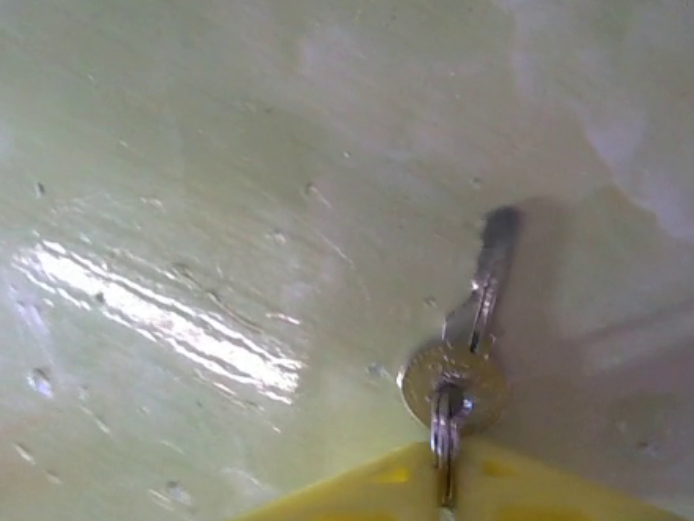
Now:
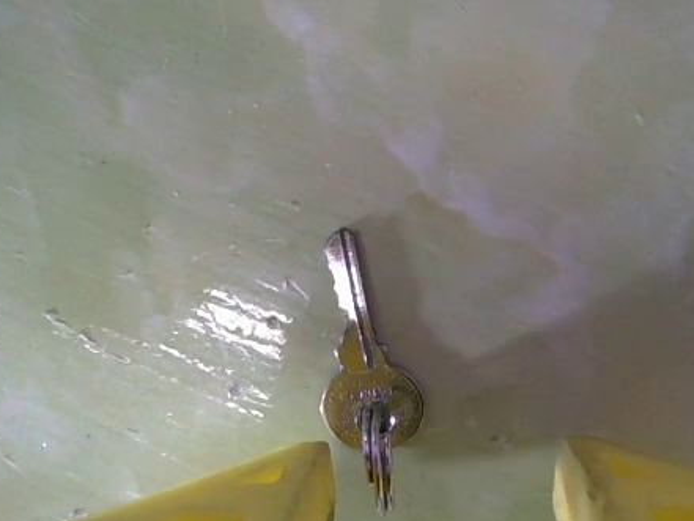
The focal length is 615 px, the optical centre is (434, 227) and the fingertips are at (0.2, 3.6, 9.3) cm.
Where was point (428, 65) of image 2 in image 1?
[642, 58]
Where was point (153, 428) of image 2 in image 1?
[273, 402]
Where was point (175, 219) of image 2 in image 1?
[340, 182]
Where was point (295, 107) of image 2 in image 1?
[493, 81]
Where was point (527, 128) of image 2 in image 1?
out of view
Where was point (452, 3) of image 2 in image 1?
out of view
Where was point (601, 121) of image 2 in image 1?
out of view
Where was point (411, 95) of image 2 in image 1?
[619, 85]
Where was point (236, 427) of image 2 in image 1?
[363, 410]
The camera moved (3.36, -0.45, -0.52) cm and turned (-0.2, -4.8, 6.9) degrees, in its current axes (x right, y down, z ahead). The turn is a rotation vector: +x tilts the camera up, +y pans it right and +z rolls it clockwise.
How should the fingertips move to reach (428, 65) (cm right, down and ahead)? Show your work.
Same point in image 1: (642, 58)
Lens distortion: small
Without the rotation = (642, 58) rotated by (0.2, 4.8, -6.9) degrees = (678, 23)
Shift in x = 678 − 428 = 250 px
Pixels from centre = 678 − 434 = 244 px
Depth = (focal length × move right − pixels from centre × move ahead) ÷ shift = (615 × 3.36 − 244 × (-0.52)) ÷ 250 = (2066.4 − (-126.88)) ÷ 250 = 2193.28 ÷ 250 = 8.8 cm
Right of the camera = (x − centre x) × depth ÷ focal length = (428 − 434) × 8.8 ÷ 615 = -0.1 cm
Down from the camera = (y − centre y) × depth ÷ focal length = (65 − 227) × 8.8 ÷ 615 = -2.3 cm
From the fingertips = (right, down, depth) − fingertips = (-0.1, -2.3, 8.8) − (0.2, 3.6, 9.3) = (-0.3, -5.9, -0.5) cm
Between the fingers? no
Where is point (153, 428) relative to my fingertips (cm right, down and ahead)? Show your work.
Same point in image 1: (273, 402)
Lens distortion: small
Without the rotation = (273, 402) rotated by (0.2, 4.8, -6.9) degrees = (348, 411)
Shift in x = 348 − 153 = 195 px
Pixels from centre = 348 − 434 = -86 px
Depth = (focal length × move right − pixels from centre × move ahead) ÷ shift = (615 × 3.36 − (-86) × (-0.52)) ÷ 195 = (2066.4 − 44.72) ÷ 195 = 2021.68 ÷ 195 = 10.4 cm
Right of the camera = (x − centre x) × depth ÷ focal length = (153 − 434) × 10.4 ÷ 615 = -4.8 cm
Down from the camera = (y − centre y) × depth ÷ focal length = (428 − 227) × 10.4 ÷ 615 = 3.4 cm
From the fingertips = (right, down, depth) − fingertips = (-4.8, 3.4, 10.4) − (0.2, 3.6, 9.3) = (-5.0, -0.2, 1.1) cm
Between the fingers? maybe
